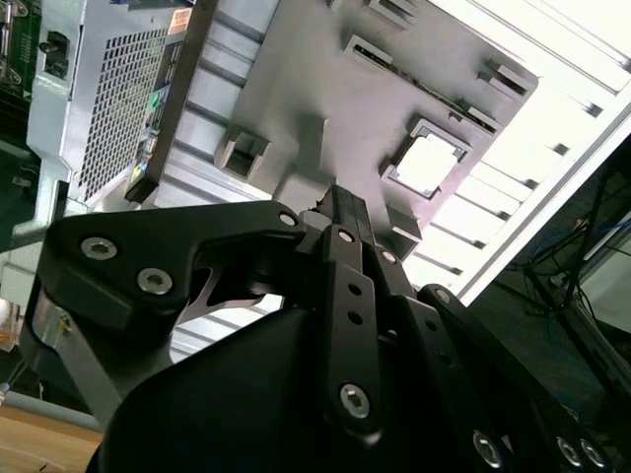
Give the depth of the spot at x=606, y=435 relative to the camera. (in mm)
1914
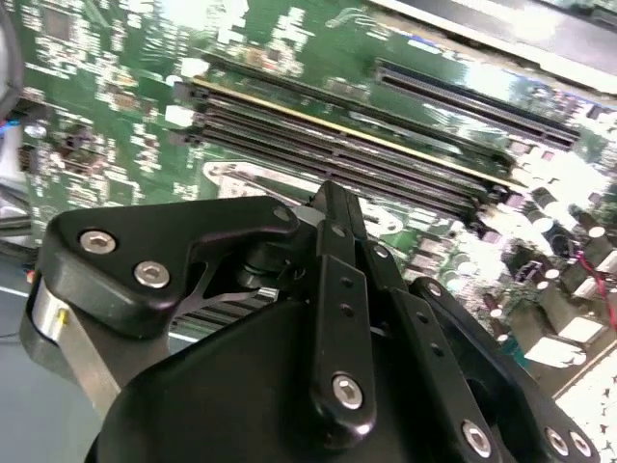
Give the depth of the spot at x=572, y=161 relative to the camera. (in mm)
173
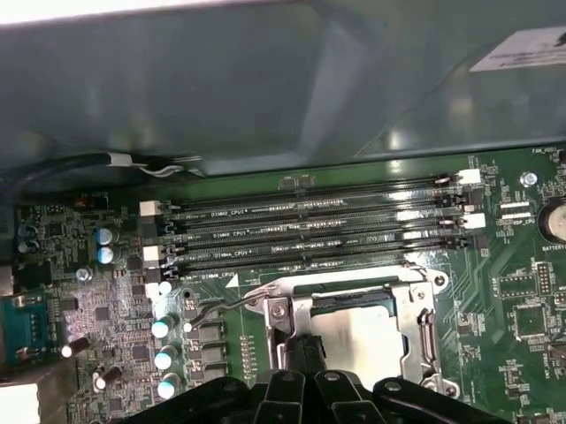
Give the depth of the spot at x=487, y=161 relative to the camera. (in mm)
179
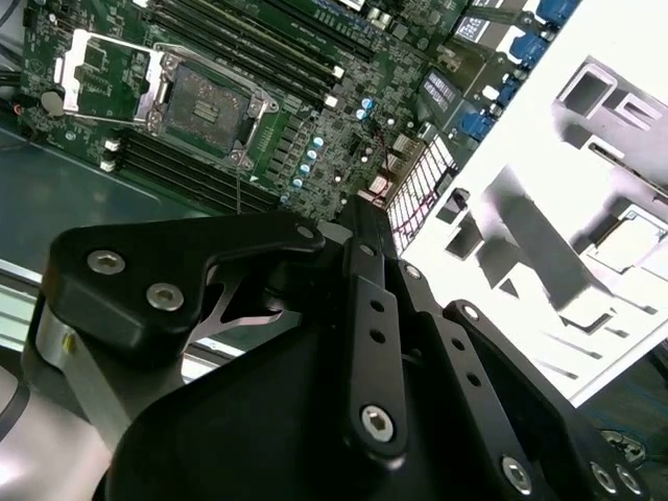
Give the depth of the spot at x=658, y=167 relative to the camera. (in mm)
360
